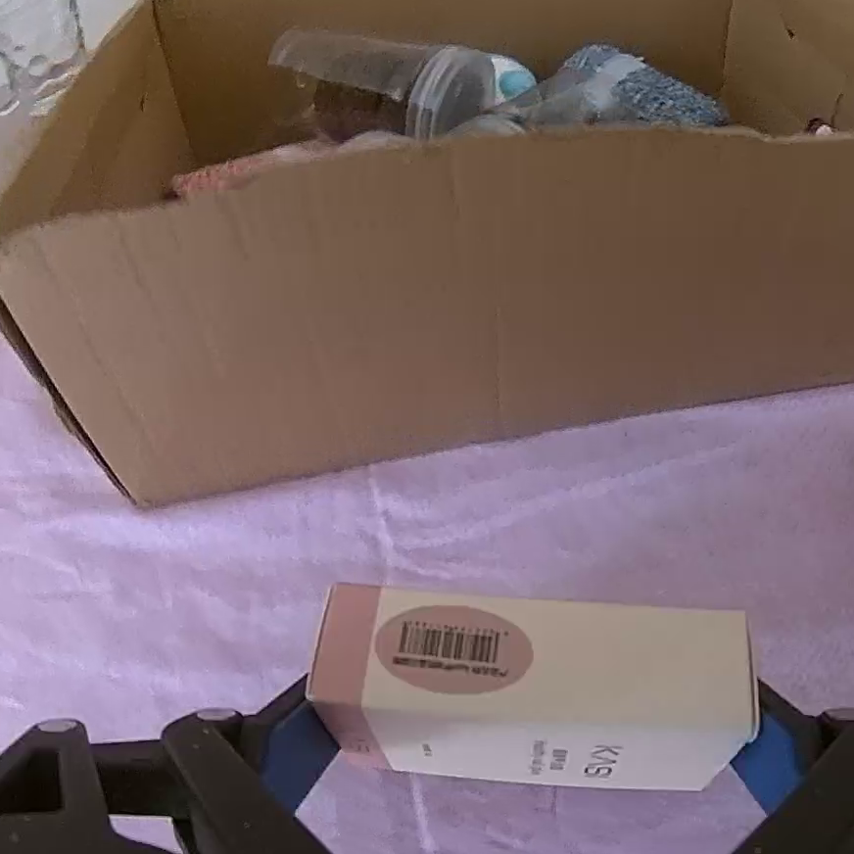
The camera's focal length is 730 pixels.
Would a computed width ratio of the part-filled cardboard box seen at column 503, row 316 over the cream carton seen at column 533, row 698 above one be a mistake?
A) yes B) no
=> B)
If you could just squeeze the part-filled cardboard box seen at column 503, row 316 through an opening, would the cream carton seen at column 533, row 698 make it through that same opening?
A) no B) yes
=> B)
